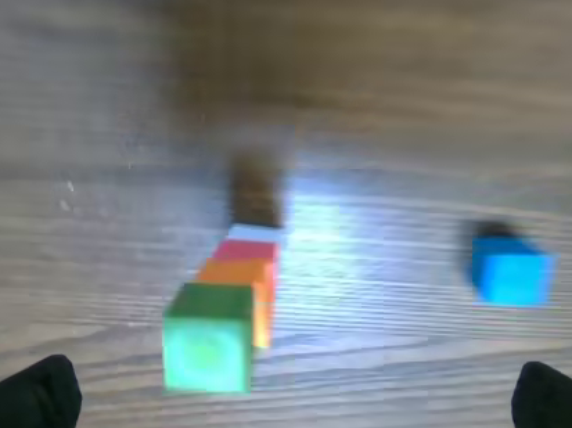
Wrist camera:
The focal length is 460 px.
Operator: Compare the small blue cube at [510, 273] and the green cube at [209, 342]: which is nearer the fingertips?
Robot: the green cube
Operator: How far are the gripper fingertips from the orange cube at [233, 270]?
Robot: 6.6 cm
